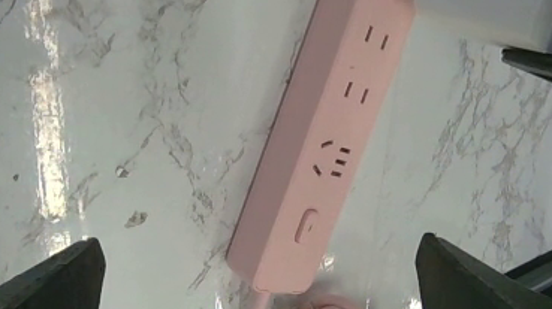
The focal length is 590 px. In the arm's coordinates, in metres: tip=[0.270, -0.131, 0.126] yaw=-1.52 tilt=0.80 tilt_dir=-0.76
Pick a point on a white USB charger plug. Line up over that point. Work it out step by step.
White USB charger plug: pixel (510, 2)
Going straight down, the gripper lands at: (85, 139)
Gap right in the image ≈ 0.150 m
Gap up in the image ≈ 0.052 m
Image right, in the arm's axes = (cos(yaw), sin(yaw)) = (cos(-1.52), sin(-1.52)) = (0.051, -0.999)
Image up, in the arm's axes = (-sin(yaw), cos(yaw)) = (0.999, 0.051)
Move = gap right × image right + gap up × image up = 0.150 × (0.051, -0.999) + 0.052 × (0.999, 0.051) = (0.060, -0.147) m
Target = tip + move = (0.270, -0.131) + (0.060, -0.147) = (0.330, -0.278) m
Length of the move = √(0.060² + (-0.147)²) = 0.159 m
Lined up before moving (within 0.02 m)? 0.159 ≥ 0.02, so no
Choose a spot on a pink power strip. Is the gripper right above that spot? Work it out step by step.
Pink power strip: pixel (364, 15)
Going straight down, the gripper lands at: (85, 139)
Gap right in the image ≈ 0.128 m
Gap up in the image ≈ 0.044 m
Image right, in the arm's axes = (cos(yaw), sin(yaw)) = (cos(-1.52), sin(-1.52)) = (0.051, -0.999)
Image up, in the arm's axes = (-sin(yaw), cos(yaw)) = (0.999, 0.051)
Move = gap right × image right + gap up × image up = 0.128 × (0.051, -0.999) + 0.044 × (0.999, 0.051) = (0.050, -0.126) m
Target = tip + move = (0.270, -0.131) + (0.050, -0.126) = (0.320, -0.257) m
Length of the move = √(0.050² + (-0.126)²) = 0.136 m
Lined up (within 0.02 m)? 0.136 ≥ 0.02, so no
